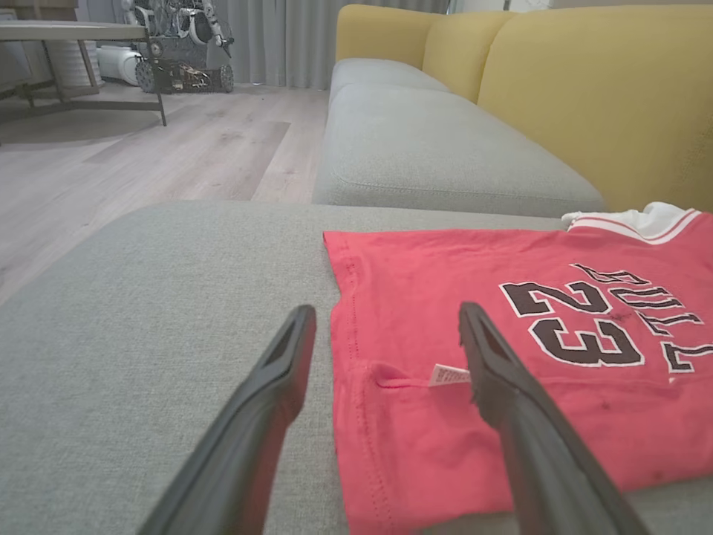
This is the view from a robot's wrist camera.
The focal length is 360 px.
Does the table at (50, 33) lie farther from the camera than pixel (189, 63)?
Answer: No
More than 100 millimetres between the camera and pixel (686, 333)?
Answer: Yes
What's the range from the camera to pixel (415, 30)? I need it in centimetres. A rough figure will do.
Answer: Somewhere near 249 centimetres.
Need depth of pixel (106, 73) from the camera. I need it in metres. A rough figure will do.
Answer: Maybe 2.98 metres.
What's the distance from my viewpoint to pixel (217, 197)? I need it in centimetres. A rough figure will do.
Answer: Its depth is about 134 centimetres.
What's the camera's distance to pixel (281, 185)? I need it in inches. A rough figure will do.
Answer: It's about 58 inches away.
